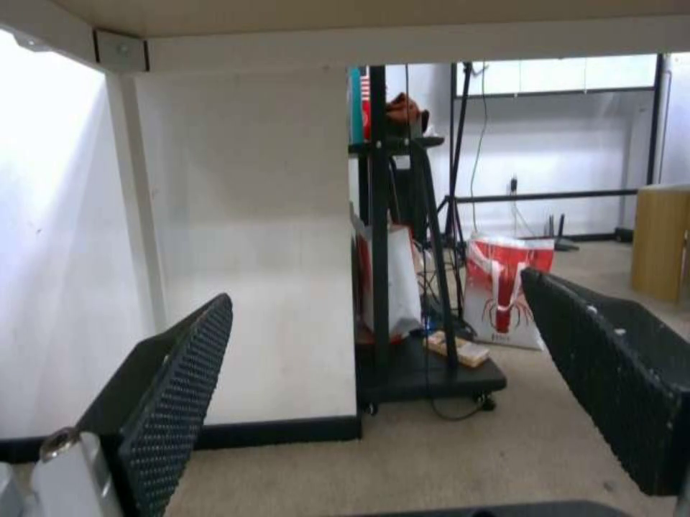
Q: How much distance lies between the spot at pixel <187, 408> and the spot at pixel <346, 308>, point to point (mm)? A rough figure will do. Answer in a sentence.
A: The vector from the spot at pixel <187, 408> to the spot at pixel <346, 308> has a length of 766 millimetres.
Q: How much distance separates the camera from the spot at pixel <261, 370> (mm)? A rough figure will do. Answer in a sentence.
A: Measured from the camera, the spot at pixel <261, 370> is 869 millimetres away.
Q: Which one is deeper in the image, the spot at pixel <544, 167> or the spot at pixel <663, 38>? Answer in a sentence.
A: For the spot at pixel <663, 38> versus the spot at pixel <544, 167>, the deeper object is the spot at pixel <544, 167>.
